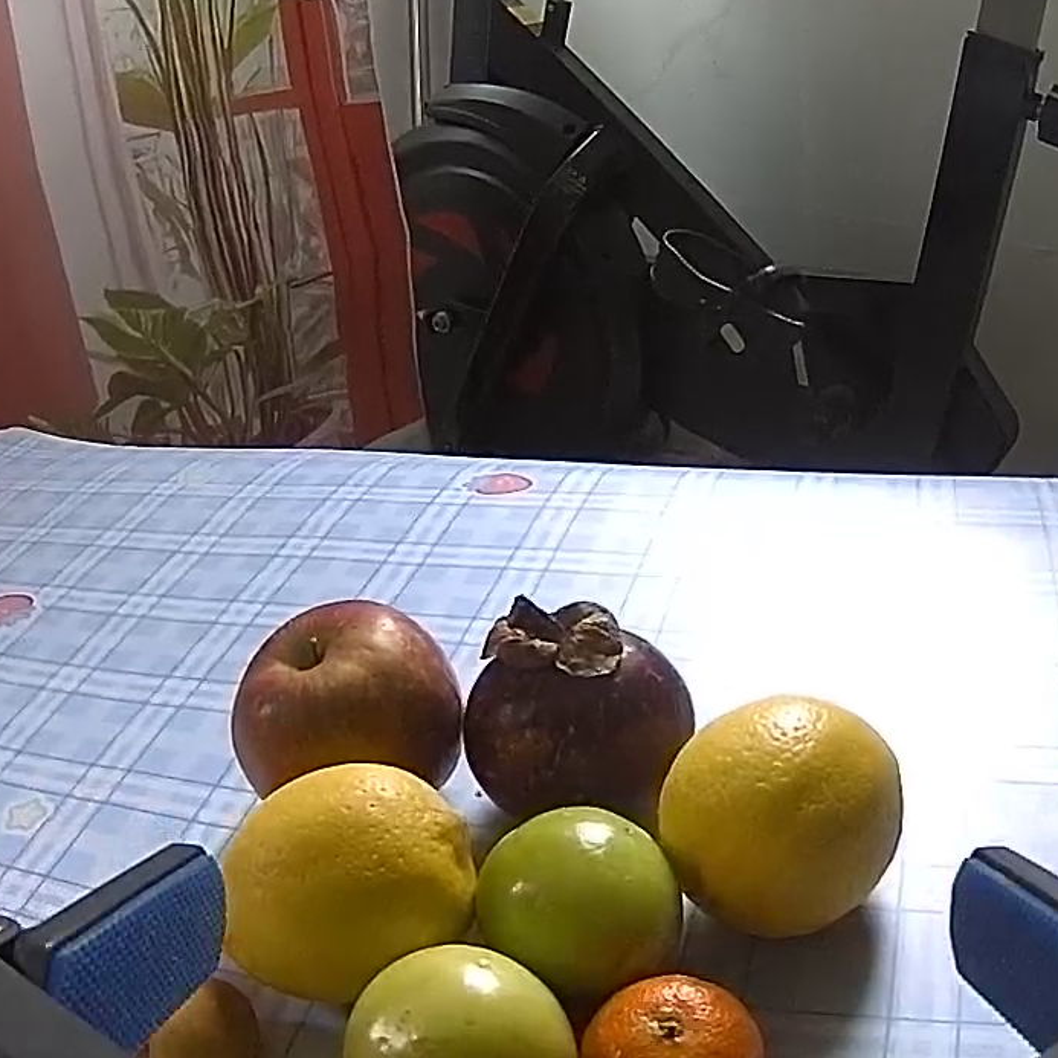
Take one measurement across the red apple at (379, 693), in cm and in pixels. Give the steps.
True span: about 6.1 cm
Endpoints: (234, 701), (459, 689)
Span in the image = sqrt((459 - 234)^2 + (701 - 689)^2) = 225 px
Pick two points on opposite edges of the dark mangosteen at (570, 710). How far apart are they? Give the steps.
True span: about 5.9 cm
Endpoints: (466, 710), (693, 712)
Span in the image = sqrt((693 - 466)^2 + (712 - 710)^2) = 227 px
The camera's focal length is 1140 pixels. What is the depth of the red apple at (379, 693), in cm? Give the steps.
Depth = focal length * true span / span in the image = 1140 * 6.1 / 225 = 30.9 cm
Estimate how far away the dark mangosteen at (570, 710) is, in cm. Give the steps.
Depth = focal length * true span / span in the image = 1140 * 5.9 / 227 = 29.6 cm
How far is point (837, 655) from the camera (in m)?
0.366
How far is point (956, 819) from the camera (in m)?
0.294
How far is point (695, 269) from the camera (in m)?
0.863
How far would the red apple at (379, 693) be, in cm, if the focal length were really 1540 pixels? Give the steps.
Depth = focal length * true span / span in the image = 1540 * 6.1 / 225 = 41.8 cm
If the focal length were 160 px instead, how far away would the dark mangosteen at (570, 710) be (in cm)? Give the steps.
Depth = focal length * true span / span in the image = 160 * 5.9 / 227 = 4.2 cm
